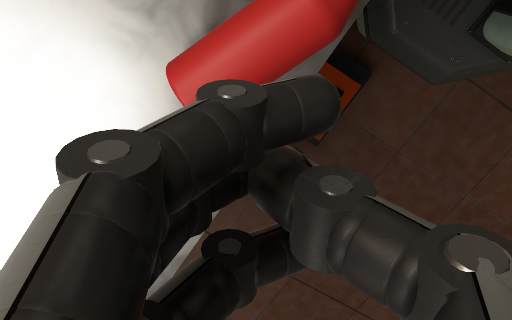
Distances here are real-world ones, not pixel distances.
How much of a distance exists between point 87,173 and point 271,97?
0.152 feet

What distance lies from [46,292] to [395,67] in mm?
1428

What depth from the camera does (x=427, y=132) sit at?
4.812 ft

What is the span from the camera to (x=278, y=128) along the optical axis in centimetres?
10.4

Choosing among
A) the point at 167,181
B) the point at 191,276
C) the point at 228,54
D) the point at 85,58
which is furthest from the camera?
the point at 85,58

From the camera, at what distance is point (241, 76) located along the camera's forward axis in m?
0.403

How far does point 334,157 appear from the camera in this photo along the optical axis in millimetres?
1504

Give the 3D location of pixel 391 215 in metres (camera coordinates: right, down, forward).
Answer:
(0.029, 0.012, 0.100)

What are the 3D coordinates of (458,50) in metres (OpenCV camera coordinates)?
(0.483, -0.261, 1.103)

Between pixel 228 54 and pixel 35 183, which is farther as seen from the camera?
pixel 35 183

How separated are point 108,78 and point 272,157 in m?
0.394

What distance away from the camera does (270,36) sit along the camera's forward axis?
1.274ft

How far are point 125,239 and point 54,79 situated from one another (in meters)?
0.462

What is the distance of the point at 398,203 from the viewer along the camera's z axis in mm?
1577

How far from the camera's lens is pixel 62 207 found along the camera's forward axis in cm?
6.5

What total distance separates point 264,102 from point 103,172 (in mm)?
41

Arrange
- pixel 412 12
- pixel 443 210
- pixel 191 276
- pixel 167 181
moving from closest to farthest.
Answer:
1. pixel 167 181
2. pixel 191 276
3. pixel 412 12
4. pixel 443 210

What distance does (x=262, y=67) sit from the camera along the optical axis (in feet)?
1.316

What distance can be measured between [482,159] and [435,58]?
1.818 ft

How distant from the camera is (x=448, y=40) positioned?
43.04 inches

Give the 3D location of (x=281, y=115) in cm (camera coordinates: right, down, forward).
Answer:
(0.6, -1.0, 10.4)

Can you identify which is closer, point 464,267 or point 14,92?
point 464,267
